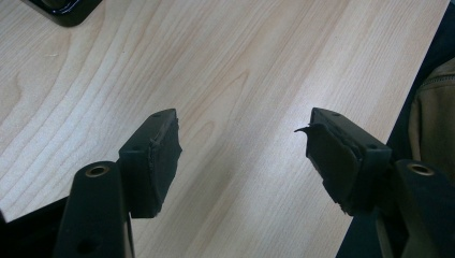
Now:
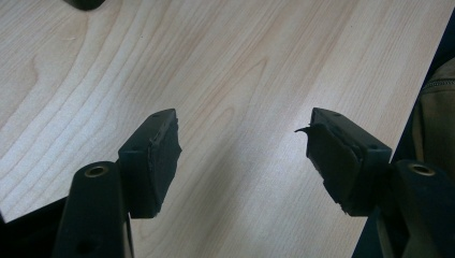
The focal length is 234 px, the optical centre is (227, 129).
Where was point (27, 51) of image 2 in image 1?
[10, 68]
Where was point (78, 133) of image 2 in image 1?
[60, 149]
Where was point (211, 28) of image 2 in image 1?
[193, 42]
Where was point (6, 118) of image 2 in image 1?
out of view
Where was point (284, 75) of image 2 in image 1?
[266, 88]
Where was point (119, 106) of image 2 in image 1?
[100, 122]
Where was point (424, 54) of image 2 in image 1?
[410, 63]
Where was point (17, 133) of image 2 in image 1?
[0, 150]
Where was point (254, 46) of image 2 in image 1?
[236, 59]
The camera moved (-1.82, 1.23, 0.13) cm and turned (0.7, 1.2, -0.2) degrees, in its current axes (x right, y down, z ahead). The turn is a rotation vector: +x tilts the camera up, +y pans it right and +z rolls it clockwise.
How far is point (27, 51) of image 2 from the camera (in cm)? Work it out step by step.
Same point in image 1: (10, 68)
Lens distortion: small
Without the rotation = (10, 68) rotated by (-0.7, -1.2, 0.2) degrees = (2, 69)
Parallax in x = 2 − 27 = -25 px
Pixels from centre = 2 − 227 = -225 px
Depth = (focal length × move right − pixels from centre × move ahead) ÷ parallax = (234 × (-1.82) − (-225) × 0.13) ÷ (-25) = (-425.88 − (-29.25)) ÷ (-25) = -396.63 ÷ (-25) = 15.9 cm
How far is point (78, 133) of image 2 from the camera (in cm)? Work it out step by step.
Same point in image 1: (60, 149)
Lens distortion: small
Without the rotation = (60, 149) rotated by (-0.7, -1.2, 0.2) degrees = (52, 152)
Parallax in x = 52 − 78 = -26 px
Pixels from centre = 52 − 227 = -175 px
Depth = (focal length × move right − pixels from centre × move ahead) ÷ parallax = (234 × (-1.82) − (-175) × 0.13) ÷ (-26) = (-425.88 − (-22.75)) ÷ (-26) = -403.13 ÷ (-26) = 15.5 cm
